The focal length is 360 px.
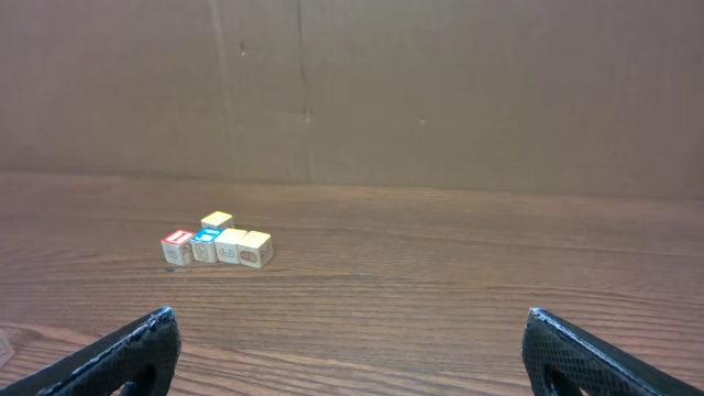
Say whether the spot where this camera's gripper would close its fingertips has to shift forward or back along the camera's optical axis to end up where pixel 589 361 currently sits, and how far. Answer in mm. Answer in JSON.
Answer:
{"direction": "back", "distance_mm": 26}

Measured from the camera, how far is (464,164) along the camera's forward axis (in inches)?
23.41

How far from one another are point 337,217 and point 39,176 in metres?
0.645

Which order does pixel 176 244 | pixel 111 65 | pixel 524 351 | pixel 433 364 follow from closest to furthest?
1. pixel 524 351
2. pixel 433 364
3. pixel 176 244
4. pixel 111 65

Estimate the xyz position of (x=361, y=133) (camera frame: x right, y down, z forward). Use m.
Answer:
(0.021, -0.106, 0.603)

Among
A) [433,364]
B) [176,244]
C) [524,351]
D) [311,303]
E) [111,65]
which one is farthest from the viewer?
[111,65]

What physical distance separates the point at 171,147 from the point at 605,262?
2.340 feet

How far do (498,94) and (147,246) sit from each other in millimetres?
549

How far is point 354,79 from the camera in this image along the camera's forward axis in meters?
0.568

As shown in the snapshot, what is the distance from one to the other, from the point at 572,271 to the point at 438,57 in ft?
1.126

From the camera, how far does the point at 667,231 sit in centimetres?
47.7

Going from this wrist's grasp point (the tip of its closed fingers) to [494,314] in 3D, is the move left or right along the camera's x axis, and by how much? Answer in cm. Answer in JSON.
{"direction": "right", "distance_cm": 14.3}

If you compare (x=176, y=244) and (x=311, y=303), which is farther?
(x=176, y=244)

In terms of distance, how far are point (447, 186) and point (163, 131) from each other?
0.530 metres

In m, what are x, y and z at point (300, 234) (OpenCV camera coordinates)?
(-0.066, 0.053, 0.492)

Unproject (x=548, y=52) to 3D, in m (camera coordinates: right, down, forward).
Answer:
(0.285, -0.206, 0.506)

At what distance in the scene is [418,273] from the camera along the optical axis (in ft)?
1.344

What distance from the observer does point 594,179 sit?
56.8 cm

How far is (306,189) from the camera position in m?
0.633

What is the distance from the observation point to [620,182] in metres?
0.562

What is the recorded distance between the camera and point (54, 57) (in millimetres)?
646

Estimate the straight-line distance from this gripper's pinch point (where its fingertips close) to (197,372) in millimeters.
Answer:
265

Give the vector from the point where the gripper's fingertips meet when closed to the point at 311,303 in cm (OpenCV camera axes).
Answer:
(-3.8, 7.6, 27.5)

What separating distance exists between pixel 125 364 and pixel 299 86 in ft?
1.832

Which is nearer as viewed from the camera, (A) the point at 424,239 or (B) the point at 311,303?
(B) the point at 311,303

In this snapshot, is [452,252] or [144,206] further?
[144,206]

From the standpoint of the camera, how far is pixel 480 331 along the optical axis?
1.082 feet
